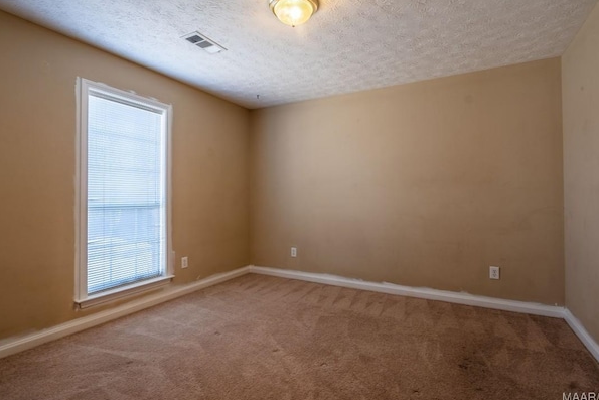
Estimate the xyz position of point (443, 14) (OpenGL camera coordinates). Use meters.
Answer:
(1.04, 1.34, -2.08)

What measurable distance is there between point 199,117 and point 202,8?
5.73 ft

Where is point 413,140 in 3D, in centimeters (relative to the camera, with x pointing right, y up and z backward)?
(132, 69, -337)

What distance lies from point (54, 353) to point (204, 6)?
272 centimetres

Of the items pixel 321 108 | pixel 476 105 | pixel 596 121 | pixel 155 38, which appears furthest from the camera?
pixel 321 108

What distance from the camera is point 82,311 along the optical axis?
260 centimetres

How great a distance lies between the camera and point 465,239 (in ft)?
10.3

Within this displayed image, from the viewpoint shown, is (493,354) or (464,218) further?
(464,218)

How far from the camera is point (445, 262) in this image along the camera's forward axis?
322cm

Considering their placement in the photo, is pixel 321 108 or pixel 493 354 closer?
pixel 493 354

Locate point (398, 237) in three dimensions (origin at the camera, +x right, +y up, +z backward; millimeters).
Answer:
(1167, -436, -3469)

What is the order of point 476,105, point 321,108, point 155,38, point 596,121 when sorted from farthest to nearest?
point 321,108 > point 476,105 > point 155,38 > point 596,121

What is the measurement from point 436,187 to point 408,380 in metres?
2.06

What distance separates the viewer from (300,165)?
13.5 ft

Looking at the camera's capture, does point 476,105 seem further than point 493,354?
Yes

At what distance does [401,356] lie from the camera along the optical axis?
7.01ft

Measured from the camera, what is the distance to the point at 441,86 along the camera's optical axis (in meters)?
3.22

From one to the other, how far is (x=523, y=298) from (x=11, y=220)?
4.43 meters

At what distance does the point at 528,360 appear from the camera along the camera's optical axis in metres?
2.05

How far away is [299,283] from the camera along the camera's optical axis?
3.93 metres

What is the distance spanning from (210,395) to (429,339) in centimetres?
168

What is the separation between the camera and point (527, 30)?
2268 millimetres

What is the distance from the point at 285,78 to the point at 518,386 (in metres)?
3.27
